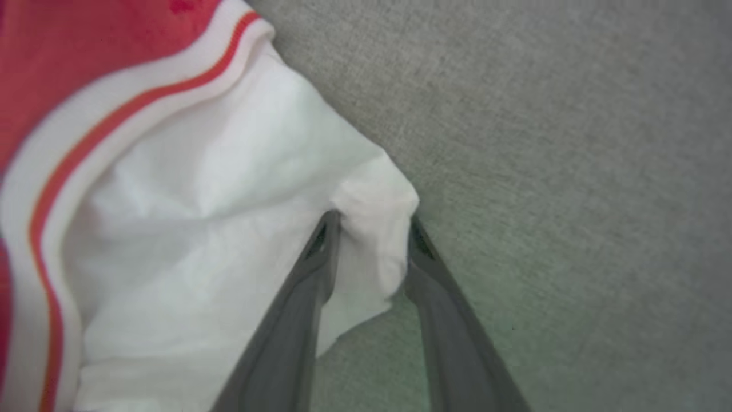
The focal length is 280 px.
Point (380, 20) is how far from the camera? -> 85 millimetres
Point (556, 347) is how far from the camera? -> 99 millimetres
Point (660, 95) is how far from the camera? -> 95 millimetres
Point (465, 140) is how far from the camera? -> 90 millimetres
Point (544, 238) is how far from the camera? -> 95 millimetres
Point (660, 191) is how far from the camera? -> 97 millimetres
